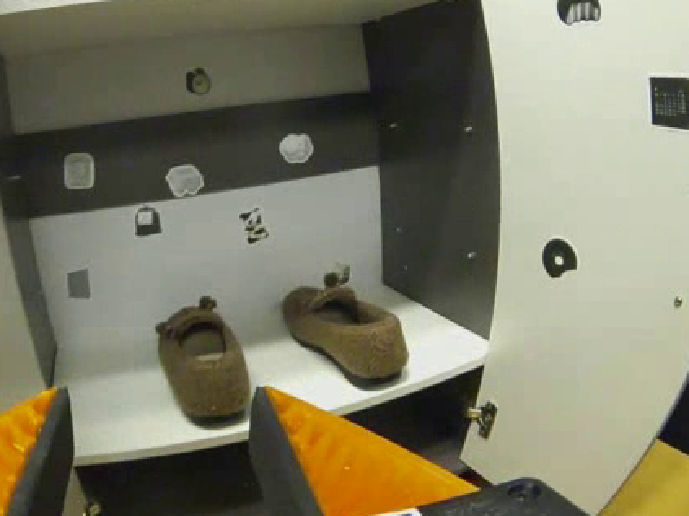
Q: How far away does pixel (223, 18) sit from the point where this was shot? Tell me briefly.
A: I'd estimate 47.6 centimeters.
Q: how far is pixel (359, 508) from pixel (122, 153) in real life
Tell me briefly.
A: Around 59.6 centimeters, point to point.
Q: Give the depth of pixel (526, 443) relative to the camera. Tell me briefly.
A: 52.6 centimeters.
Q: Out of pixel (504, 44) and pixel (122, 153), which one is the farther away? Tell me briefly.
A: Farther: pixel (122, 153)
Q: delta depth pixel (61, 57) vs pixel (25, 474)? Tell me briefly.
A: Pixel (61, 57) sits 41.7 centimeters further back.
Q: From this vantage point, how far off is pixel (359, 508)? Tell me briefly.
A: Close to 9.8 centimeters.
